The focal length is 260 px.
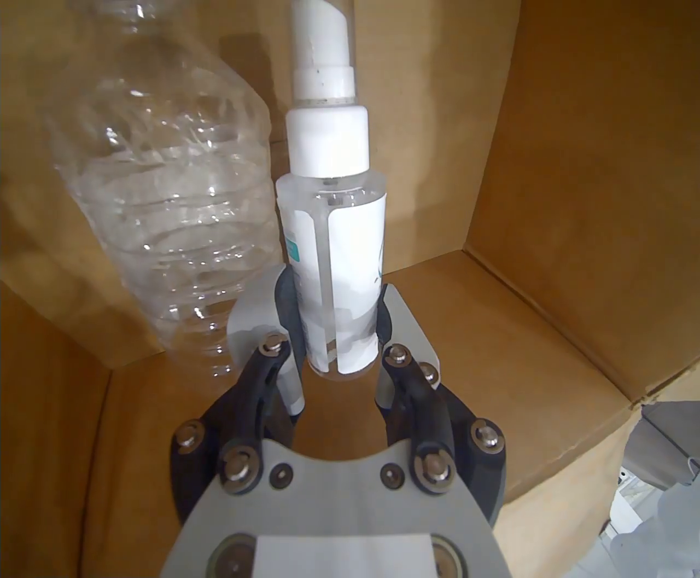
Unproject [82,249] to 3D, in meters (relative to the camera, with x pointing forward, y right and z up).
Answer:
(0.125, -0.131, 0.021)

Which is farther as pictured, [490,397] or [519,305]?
[519,305]

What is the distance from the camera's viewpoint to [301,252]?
0.321 ft

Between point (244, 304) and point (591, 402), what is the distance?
0.181 meters

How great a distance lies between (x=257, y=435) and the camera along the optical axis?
0.216 ft

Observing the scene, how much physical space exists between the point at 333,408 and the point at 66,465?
137 millimetres

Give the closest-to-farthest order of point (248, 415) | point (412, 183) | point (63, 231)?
point (248, 415) → point (63, 231) → point (412, 183)

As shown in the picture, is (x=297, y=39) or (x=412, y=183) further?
(x=412, y=183)

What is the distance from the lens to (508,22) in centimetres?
12.3

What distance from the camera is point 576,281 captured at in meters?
0.137

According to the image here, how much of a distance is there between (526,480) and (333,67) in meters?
0.179

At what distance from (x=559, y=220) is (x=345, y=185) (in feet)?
0.418

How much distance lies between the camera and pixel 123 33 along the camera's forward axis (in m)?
0.080

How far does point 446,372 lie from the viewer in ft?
0.492

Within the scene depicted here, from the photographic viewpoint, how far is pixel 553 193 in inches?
5.31

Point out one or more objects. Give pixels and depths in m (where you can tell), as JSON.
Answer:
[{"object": "white-capped spray bottle", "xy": [333, 235], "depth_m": 0.089}, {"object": "clear plastic bottle", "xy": [158, 198]}]

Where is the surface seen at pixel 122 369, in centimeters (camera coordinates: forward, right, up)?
(17.1, -15.0, -5.3)

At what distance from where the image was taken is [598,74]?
0.096 metres
